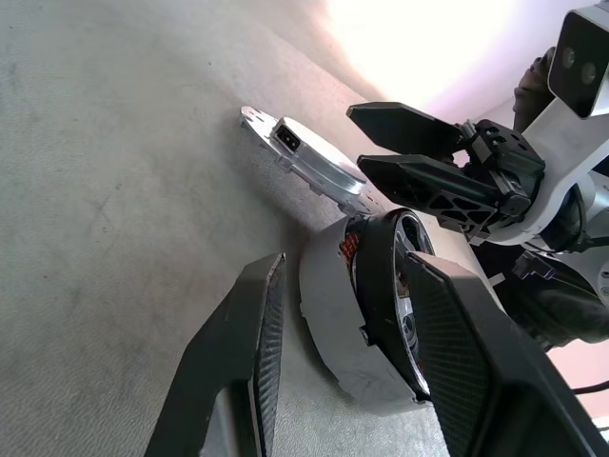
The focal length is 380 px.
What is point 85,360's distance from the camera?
0.091 meters

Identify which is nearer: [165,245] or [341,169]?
[165,245]

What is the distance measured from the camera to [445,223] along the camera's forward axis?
8.13 inches

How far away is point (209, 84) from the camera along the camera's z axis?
0.663ft

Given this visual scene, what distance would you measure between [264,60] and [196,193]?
0.172 metres

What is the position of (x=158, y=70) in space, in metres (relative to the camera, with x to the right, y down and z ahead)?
(-0.068, -0.074, 0.173)

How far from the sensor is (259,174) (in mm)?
194

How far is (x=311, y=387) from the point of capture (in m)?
0.148

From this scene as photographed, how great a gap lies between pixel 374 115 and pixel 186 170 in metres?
0.105

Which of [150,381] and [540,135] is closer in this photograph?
[150,381]

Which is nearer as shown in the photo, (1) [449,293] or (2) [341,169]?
(1) [449,293]

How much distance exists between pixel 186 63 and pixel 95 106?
78 millimetres

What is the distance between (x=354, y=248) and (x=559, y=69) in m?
0.132

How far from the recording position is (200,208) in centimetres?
15.0

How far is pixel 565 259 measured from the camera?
0.255 metres

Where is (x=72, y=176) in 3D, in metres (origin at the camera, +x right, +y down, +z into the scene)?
(-0.070, -0.016, 0.112)

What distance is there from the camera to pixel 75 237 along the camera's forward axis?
0.104 metres

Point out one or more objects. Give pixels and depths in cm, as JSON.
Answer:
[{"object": "motor housing", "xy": [328, 315], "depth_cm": 15.2}]
